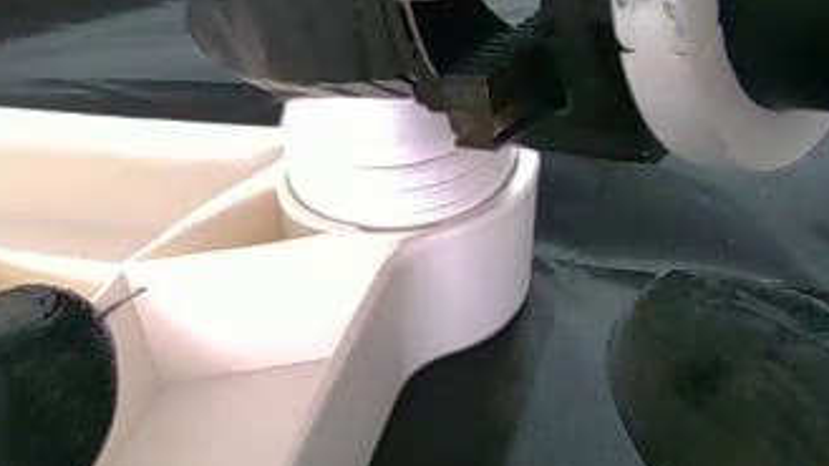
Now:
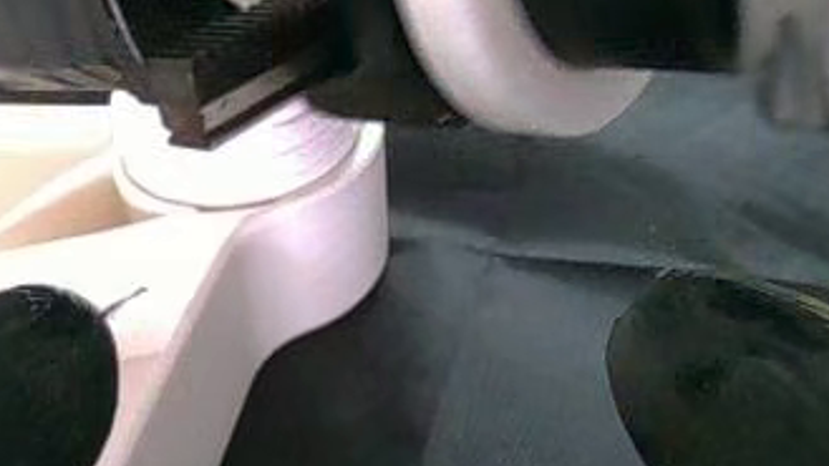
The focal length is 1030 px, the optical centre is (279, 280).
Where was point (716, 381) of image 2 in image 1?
on the gripper
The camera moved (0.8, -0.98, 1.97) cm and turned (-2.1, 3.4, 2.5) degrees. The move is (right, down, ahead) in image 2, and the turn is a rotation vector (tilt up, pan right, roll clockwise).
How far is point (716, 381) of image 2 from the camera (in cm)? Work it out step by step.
Same point in image 1: it moves with the camera, so can't triangulate
Depth by eye ≈ 8.2 cm
